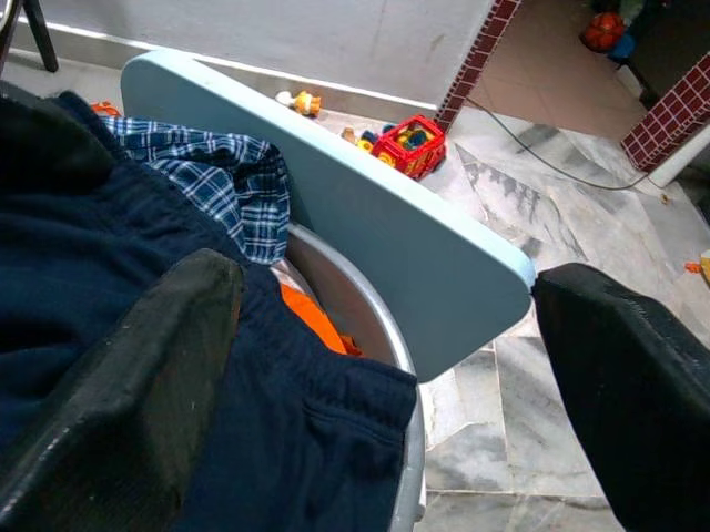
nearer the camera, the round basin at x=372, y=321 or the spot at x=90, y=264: the spot at x=90, y=264
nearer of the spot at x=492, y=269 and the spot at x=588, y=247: the spot at x=492, y=269
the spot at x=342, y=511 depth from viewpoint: 20.2 cm
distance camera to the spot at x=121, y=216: 21.5 cm
